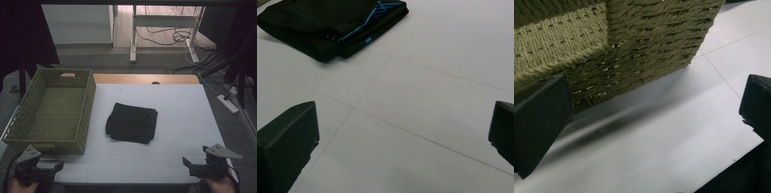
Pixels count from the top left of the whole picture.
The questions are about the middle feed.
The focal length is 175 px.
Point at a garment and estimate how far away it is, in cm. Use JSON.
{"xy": [325, 27], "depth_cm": 23.4}
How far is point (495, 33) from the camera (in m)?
0.268
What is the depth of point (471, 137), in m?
0.172
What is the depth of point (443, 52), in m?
0.249
